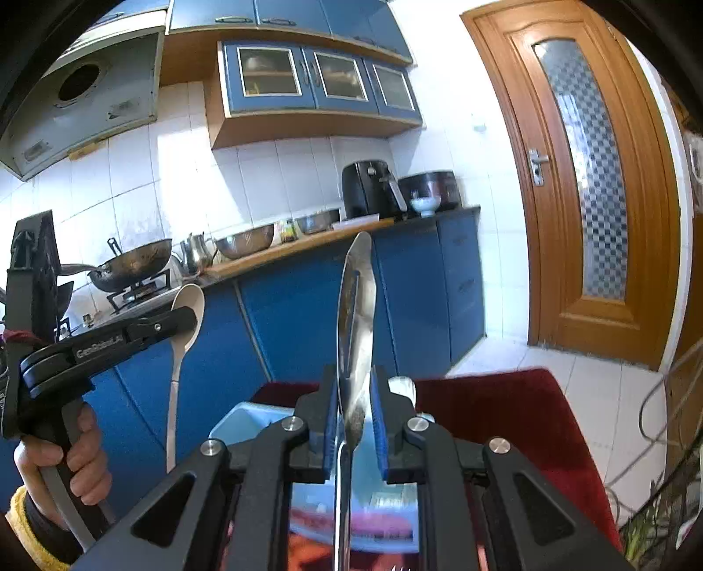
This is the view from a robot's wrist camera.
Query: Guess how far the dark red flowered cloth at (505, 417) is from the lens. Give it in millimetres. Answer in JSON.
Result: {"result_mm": 309}
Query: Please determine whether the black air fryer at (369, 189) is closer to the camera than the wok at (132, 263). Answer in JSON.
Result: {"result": false}
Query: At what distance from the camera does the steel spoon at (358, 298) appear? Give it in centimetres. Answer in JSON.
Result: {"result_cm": 13.1}
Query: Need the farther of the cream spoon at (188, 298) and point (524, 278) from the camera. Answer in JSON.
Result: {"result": "point (524, 278)"}
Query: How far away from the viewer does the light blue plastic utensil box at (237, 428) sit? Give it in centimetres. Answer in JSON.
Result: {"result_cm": 23.4}
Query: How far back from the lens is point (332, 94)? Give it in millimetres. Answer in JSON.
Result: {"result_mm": 909}
